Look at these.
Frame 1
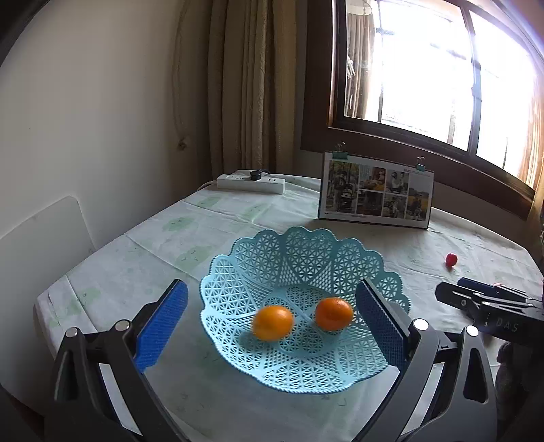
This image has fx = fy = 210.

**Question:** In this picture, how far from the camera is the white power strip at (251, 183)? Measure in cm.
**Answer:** 54.5 cm

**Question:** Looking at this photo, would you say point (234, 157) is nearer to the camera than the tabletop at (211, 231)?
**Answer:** No

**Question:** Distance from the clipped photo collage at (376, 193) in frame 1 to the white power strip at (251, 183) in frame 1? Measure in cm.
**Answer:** 31.6 cm

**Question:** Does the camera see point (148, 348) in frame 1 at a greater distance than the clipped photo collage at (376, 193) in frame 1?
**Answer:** No

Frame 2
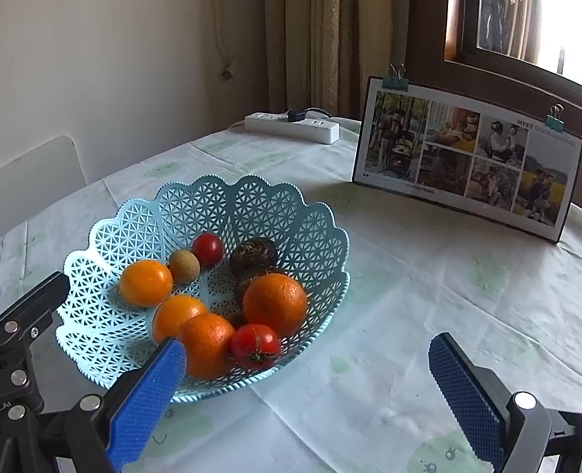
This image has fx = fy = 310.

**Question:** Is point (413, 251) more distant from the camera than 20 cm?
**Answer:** Yes

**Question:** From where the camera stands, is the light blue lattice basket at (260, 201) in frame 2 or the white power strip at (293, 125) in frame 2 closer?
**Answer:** The light blue lattice basket

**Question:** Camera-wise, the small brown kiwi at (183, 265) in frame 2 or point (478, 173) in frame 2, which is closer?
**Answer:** The small brown kiwi at (183, 265) in frame 2

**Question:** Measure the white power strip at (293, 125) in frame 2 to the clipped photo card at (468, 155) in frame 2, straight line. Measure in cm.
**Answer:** 31.3 cm

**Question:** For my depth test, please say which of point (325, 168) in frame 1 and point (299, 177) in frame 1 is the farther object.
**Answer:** Point (299, 177) in frame 1

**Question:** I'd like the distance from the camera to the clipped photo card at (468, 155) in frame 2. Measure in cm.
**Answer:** 31.3 cm

